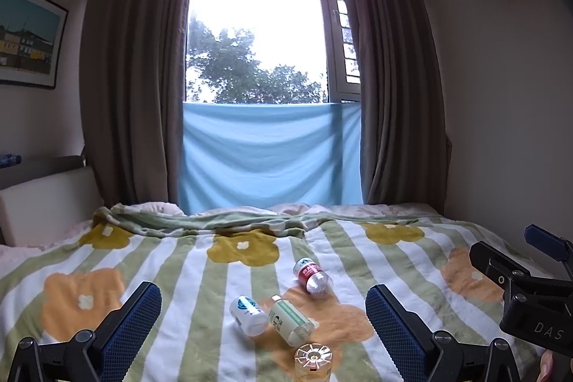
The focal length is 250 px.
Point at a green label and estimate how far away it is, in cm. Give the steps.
Location: (289, 320)
Edge pixels: (278, 333), (298, 309)
Size in pixels = √((298 − 278)² + (333 − 309)²) = 31 px
Real size ≈ 6.3 cm
Depth = focal length × real size / size in pixels = 250 × 6.3 / 31 = 50.8 cm
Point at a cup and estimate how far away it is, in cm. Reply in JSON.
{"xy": [312, 370], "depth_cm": 31.8}
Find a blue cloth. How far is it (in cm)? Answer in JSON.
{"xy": [270, 154], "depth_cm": 133.1}
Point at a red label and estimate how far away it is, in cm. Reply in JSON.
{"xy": [311, 276], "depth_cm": 65.2}
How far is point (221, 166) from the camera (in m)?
1.307
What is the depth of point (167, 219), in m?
0.961
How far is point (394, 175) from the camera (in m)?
1.263
